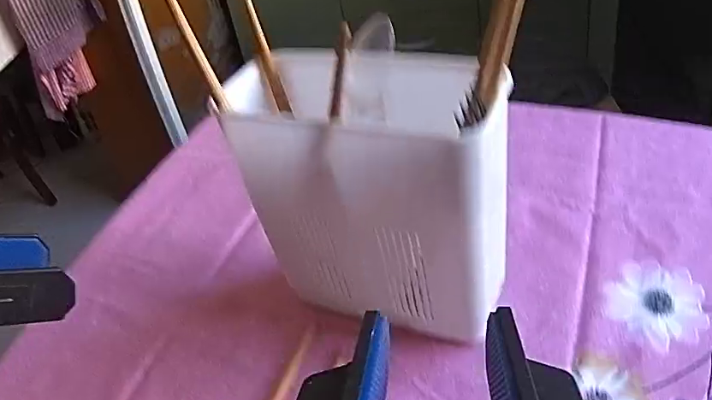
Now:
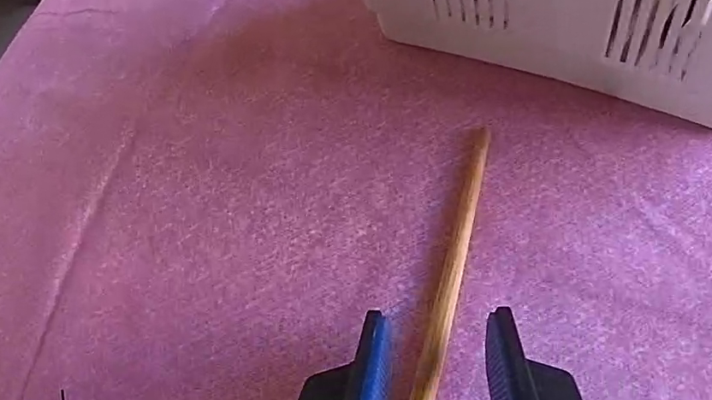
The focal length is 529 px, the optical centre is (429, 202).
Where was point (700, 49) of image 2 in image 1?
[434, 306]
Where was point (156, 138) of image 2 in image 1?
[180, 343]
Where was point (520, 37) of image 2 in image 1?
[360, 303]
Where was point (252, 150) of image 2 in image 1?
[232, 355]
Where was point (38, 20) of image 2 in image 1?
[96, 255]
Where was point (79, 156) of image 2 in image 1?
[132, 347]
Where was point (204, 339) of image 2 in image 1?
out of view
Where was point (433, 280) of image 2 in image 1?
out of view
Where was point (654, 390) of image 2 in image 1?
out of view
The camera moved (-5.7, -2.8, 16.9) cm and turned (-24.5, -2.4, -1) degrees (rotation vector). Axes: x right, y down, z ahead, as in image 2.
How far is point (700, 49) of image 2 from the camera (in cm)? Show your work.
Same point in image 1: (434, 306)
Lens distortion: too large to triangulate
Depth ≈ 12.4 cm
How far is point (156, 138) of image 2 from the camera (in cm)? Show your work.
Same point in image 1: (180, 343)
Lens distortion: too large to triangulate
Depth ≈ 18.1 cm
